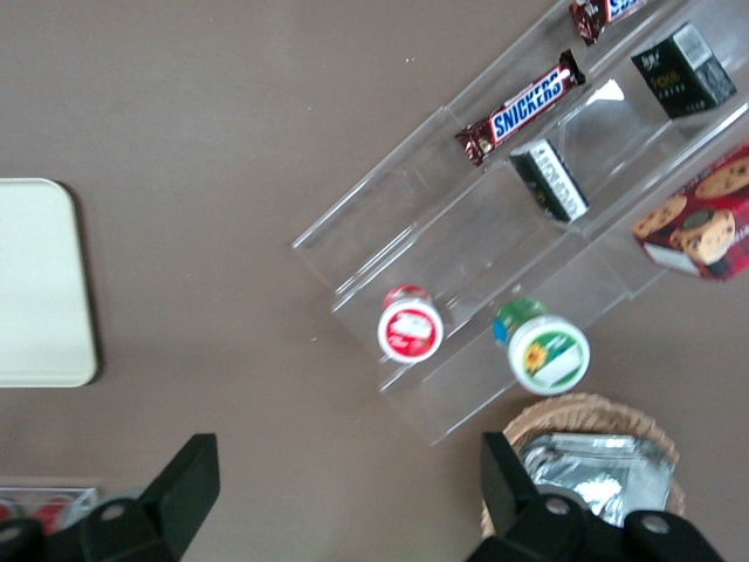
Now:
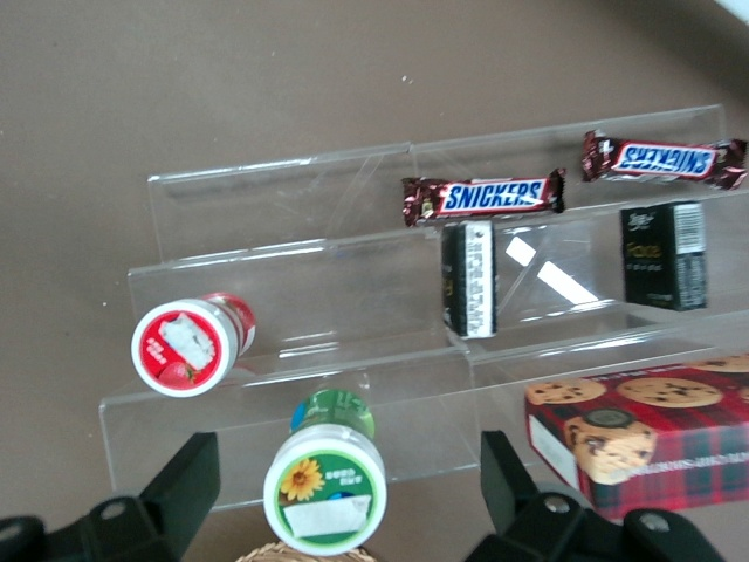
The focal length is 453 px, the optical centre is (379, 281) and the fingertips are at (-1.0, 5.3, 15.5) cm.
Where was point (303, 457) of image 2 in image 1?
[527, 345]
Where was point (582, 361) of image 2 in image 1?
[661, 187]
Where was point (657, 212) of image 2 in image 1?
[660, 49]
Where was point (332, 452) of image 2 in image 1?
[541, 333]
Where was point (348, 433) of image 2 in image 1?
[544, 319]
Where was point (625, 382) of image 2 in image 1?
[699, 186]
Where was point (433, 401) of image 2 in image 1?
[567, 271]
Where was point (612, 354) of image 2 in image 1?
[682, 166]
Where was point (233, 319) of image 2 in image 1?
[422, 298]
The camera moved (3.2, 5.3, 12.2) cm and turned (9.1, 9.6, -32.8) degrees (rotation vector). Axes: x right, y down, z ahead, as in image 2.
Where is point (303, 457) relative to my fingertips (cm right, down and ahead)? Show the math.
Match in image 1: (527, 345)
Lens distortion: small
Corrected for the turn = (527, 345) rotated by (-9.1, -9.6, 32.8) degrees = (377, 465)
Disparity in x = 377 - 303 = 74 px
Pixels from centre = 377 - 379 = -2 px
Depth = (focal length · move right - pixels from centre · move ahead) / disparity = (453 · 3.2 - (-2) · 12.2) / 74 = (1449.6 - (-24.4)) / 74 = 1474 / 74 = 19.9 cm
Right of the camera = (x - centre x) · depth / focal length = (303 - 379) · 19.9 / 453 = -3.3 cm
Down from the camera = (y - centre y) · depth / focal length = (457 - 281) · 19.9 / 453 = 7.7 cm
Offset = (right, down, depth) - fingertips = (-3.3, 7.7, 19.9) - (-1.0, 5.3, 15.5) = (-2.3, 2.4, 4.4) cm
Between the fingers? no
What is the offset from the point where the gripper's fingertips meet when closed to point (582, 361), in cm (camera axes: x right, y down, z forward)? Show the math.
Match in image 1: (661, 187)
Lens distortion: small
Corrected for the turn = (661, 187) rotated by (-9.1, -9.6, 32.8) degrees = (556, 395)
Disparity in y = 395 - 361 = 34 px
Pixels from centre = 395 - 281 = 114 px
Depth = (focal length · move down - pixels from centre · move ahead) / disparity = (453 · 5.3 - 114 · 12.2) / 34 = (2400.9 - 1390.8) / 34 = 1010.1 / 34 = 29.7 cm
Right of the camera = (x - centre x) · depth / focal length = (582 - 379) · 29.7 / 453 = 13.3 cm
Down from the camera = (y - centre y) · depth / focal length = (361 - 281) · 29.7 / 453 = 5.2 cm
Offset = (right, down, depth) - fingertips = (13.3, 5.2, 29.7) - (-1.0, 5.3, 15.5) = (14.3, -0.1, 14.2) cm
Between the fingers? no
